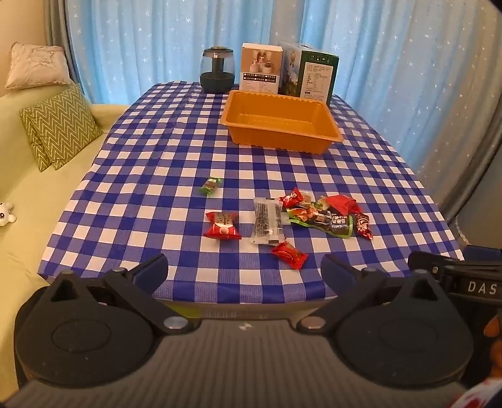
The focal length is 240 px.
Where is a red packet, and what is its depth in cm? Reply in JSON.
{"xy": [222, 228], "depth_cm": 32.8}
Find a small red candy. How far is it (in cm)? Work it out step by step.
Location: (286, 252)
Opposite edges: (275, 246), (303, 263)
Apparent size = sqrt((303 - 275)**2 + (263 - 246)**2) = 33 px
True size ~ 4.7 cm
Distance = focal length * true size / apparent size = 240 * 4.7 / 33 = 34.2 cm
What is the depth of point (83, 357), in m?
0.038
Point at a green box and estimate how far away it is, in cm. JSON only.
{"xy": [309, 70], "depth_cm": 62.4}
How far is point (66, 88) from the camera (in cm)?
96.2
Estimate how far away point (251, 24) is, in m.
0.866
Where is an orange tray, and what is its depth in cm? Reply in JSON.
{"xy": [272, 120], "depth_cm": 63.5}
